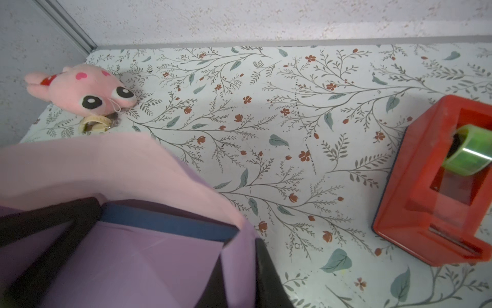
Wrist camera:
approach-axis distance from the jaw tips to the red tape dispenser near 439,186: 7 centimetres
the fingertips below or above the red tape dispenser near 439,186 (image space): below
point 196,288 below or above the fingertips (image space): below
